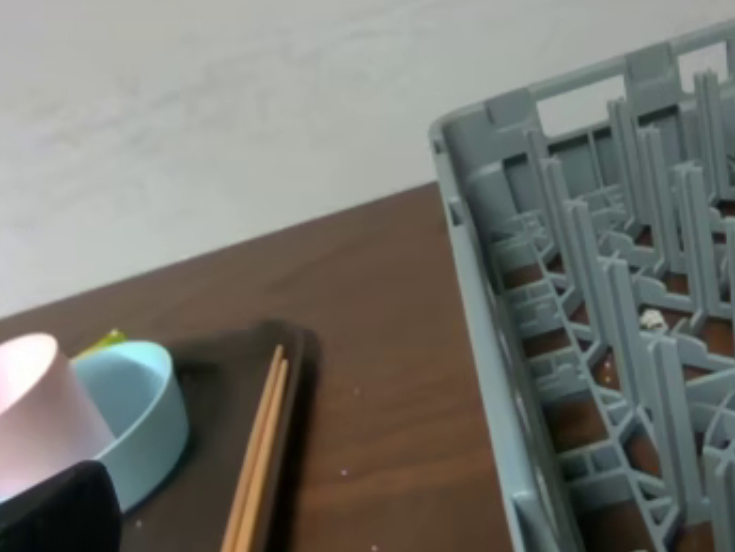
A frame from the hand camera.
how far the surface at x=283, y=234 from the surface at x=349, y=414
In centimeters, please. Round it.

About 27cm

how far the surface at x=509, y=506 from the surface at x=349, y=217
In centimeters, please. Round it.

About 46cm

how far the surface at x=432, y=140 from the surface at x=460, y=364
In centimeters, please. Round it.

About 14cm

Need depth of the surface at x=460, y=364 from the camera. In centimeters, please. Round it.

About 39cm

